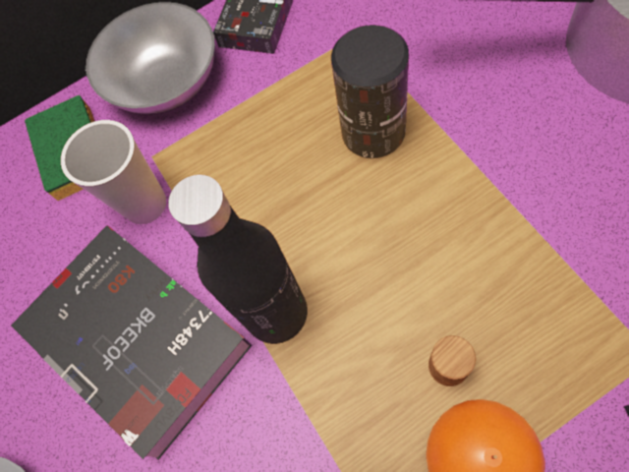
the cylinder seen at (451, 360) camera distance (centimetres): 43.2
the book seen at (131, 342) z-depth (centimetres): 48.4
the can seen at (371, 88) distance to camera (centimetres): 45.6
distance from the cylinder seen at (451, 360) to the can seen at (371, 88) (centimetres): 22.8
which nearer the point at (492, 388) or the point at (150, 109): point at (492, 388)
the bowl seen at (151, 58) rearward offset from the point at (202, 349) (centimetres): 17.5
3D distance between the point at (202, 349) and the book seen at (131, 342) (centimetres): 6.6
the point at (471, 410) vs the point at (475, 179) farther: point at (475, 179)
